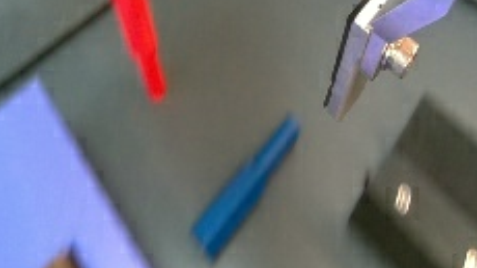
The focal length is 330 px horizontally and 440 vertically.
Can you estimate how wide the blue peg actually is?
Answer: About 2.1 cm, judging by the image.
Tell me how far into the scene the blue peg sits, measured from the camera.
Answer: 22.7 cm or so.
